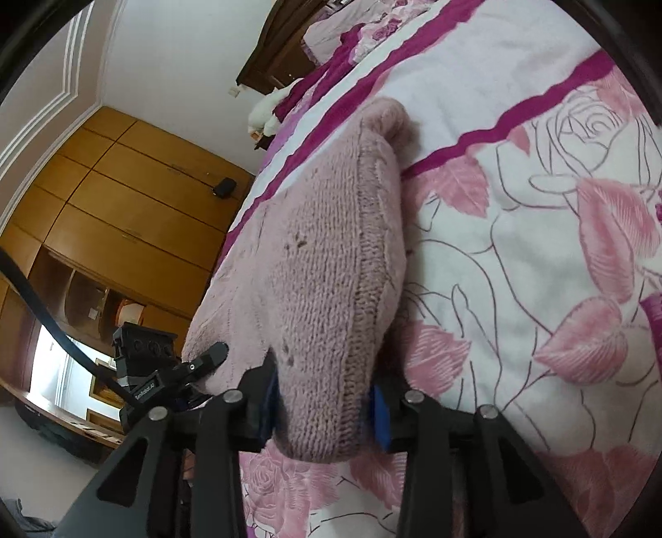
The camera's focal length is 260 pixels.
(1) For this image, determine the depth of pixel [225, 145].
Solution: 2189 millimetres.
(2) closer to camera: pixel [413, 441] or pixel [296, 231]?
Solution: Pixel [413, 441].
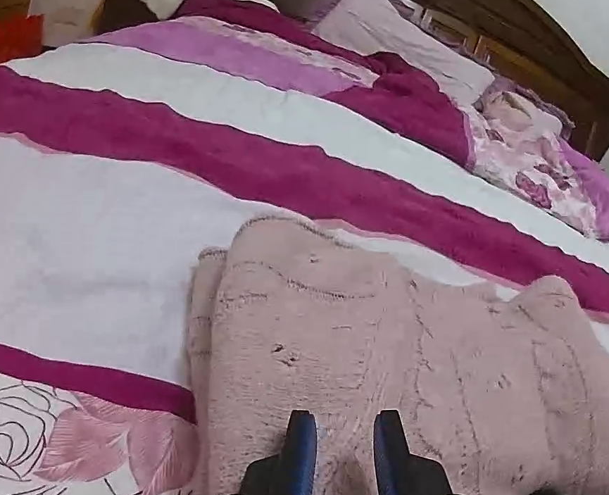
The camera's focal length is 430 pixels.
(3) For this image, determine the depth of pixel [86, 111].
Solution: 389 millimetres.
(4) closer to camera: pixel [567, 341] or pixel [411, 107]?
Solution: Pixel [567, 341].
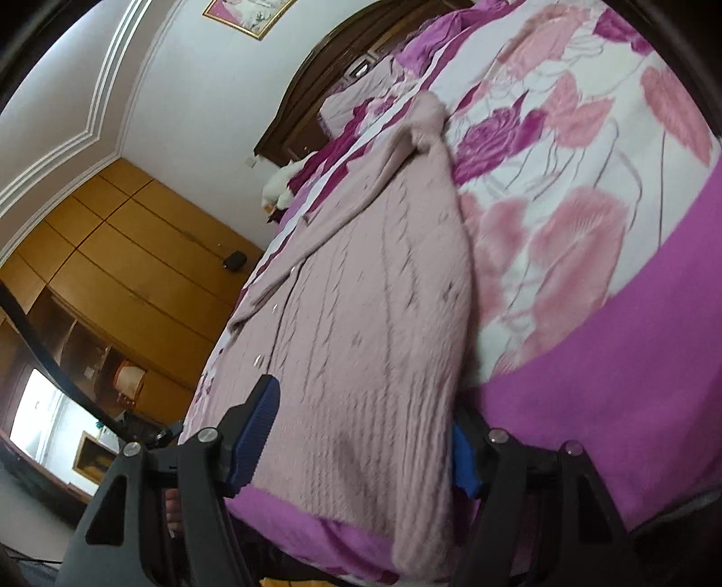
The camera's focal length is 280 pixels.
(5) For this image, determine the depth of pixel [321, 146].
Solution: 1785 millimetres.
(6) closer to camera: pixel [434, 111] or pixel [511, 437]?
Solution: Pixel [511, 437].
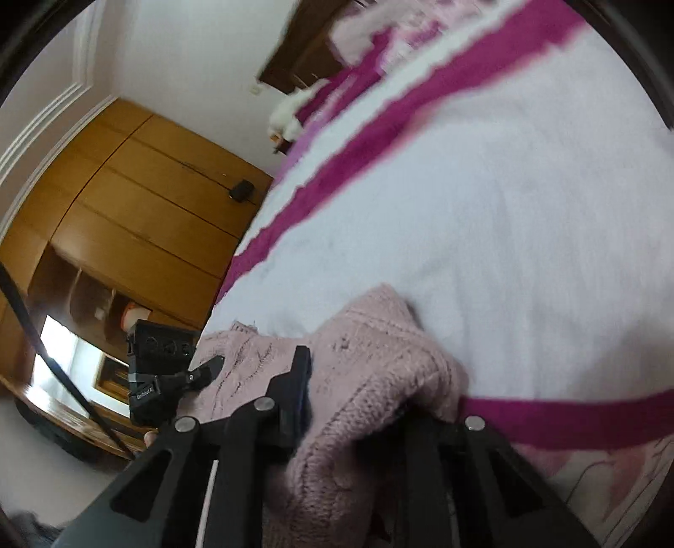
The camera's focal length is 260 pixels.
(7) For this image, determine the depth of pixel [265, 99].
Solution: 1641 millimetres.
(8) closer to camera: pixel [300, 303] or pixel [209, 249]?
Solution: Pixel [300, 303].
